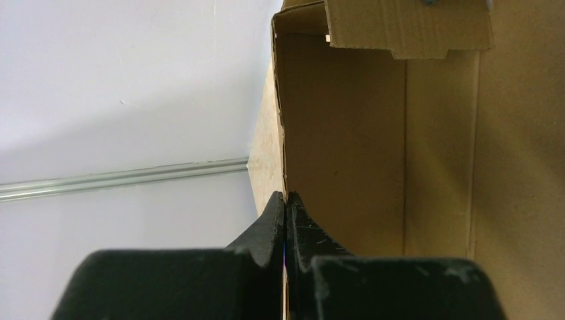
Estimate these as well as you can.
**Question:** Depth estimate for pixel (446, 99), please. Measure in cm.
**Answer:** 16.1 cm

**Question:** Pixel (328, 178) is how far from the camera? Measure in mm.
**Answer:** 187 mm

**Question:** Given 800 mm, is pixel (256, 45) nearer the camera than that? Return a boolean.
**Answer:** True

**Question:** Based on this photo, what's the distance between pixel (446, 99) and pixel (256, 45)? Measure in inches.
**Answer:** 15.1 in

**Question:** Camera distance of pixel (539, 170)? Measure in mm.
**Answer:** 120 mm

